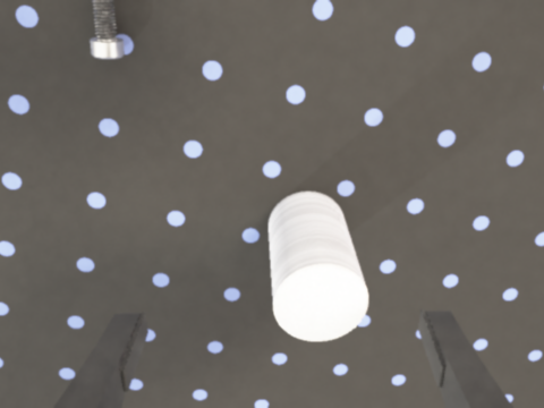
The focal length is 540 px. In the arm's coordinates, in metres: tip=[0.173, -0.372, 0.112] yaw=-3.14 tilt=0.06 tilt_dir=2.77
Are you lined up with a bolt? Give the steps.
Bolt: at (105, 32)
Where the gripper would land: (281, 290)
Offset right in the picture ~ -0.049 m
Offset up in the picture ~ 0.064 m
Picture right, in the arm's axes = (cos(yaw), sin(yaw)) = (cos(-3.14), sin(-3.14)) = (-1.000, -0.002)
Picture up, in the arm's axes = (-sin(yaw), cos(yaw)) = (0.002, -1.000)
Move = offset right * picture right + offset up * picture up = -0.049 * (-1.000, -0.002) + 0.064 * (0.002, -1.000) = (0.049, -0.064) m
Target = tip + move = (0.173, -0.372) + (0.049, -0.064) = (0.222, -0.436) m
Length of the move = sqrt(0.049**2 + (-0.064)**2) = 0.081 m
Lined up (within 0.02 m)? 0.081 >= 0.02, so no
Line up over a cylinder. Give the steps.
Cylinder: at (314, 269)
Where the gripper would land: (281, 290)
Offset right in the picture ~ 0.009 m
Offset up in the picture ~ 0.007 m
Picture right, in the arm's axes = (cos(yaw), sin(yaw)) = (cos(-3.14), sin(-3.14)) = (-1.000, -0.002)
Picture up, in the arm's axes = (-sin(yaw), cos(yaw)) = (0.002, -1.000)
Move = offset right * picture right + offset up * picture up = 0.009 * (-1.000, -0.002) + 0.007 * (0.002, -1.000) = (-0.009, -0.007) m
Target = tip + move = (0.173, -0.372) + (-0.009, -0.007) = (0.164, -0.379) m
Length of the move = sqrt((-0.009)**2 + (-0.007)**2) = 0.011 m
Already lined up (within 0.02 m)? 0.011 < 0.02, so yes
